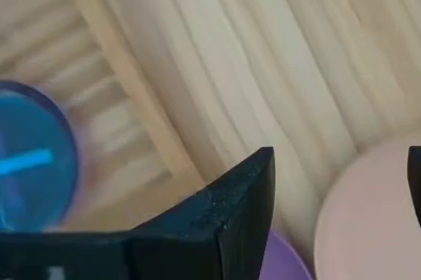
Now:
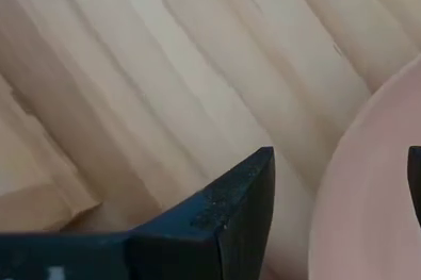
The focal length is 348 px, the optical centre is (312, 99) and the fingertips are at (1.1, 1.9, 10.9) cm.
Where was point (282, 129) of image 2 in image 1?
[305, 152]
